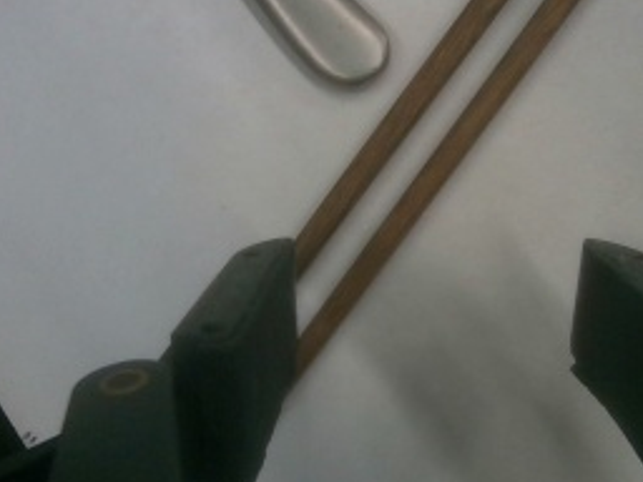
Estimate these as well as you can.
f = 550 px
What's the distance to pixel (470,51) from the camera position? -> 0.123m
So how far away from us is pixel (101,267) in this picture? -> 0.134m
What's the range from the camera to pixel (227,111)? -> 0.131m
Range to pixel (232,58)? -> 0.131m
